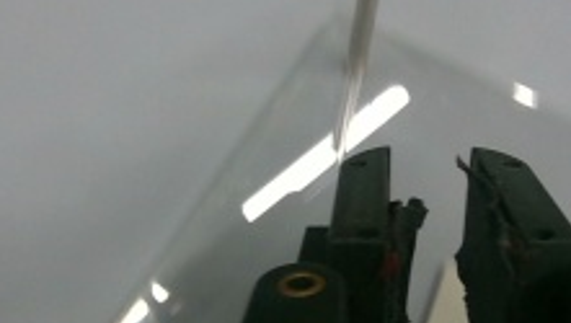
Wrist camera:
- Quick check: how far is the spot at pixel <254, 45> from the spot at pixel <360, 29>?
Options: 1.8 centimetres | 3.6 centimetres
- 3.6 centimetres
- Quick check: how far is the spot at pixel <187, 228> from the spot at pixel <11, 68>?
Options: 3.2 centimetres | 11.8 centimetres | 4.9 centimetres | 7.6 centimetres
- 7.6 centimetres
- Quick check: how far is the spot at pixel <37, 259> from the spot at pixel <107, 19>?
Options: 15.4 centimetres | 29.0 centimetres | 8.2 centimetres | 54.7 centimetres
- 8.2 centimetres
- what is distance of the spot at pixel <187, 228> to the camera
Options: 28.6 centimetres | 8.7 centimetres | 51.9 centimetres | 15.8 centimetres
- 15.8 centimetres
